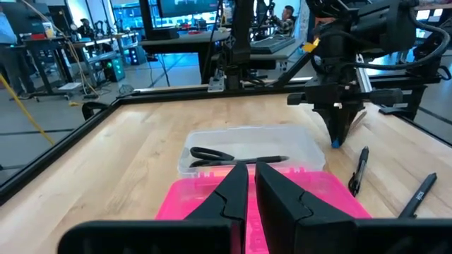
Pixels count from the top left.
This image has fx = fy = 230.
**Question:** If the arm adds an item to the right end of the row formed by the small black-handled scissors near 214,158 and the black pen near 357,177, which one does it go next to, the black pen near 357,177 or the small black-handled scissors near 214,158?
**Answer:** the black pen

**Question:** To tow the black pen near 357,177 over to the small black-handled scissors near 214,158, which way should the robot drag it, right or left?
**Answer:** left

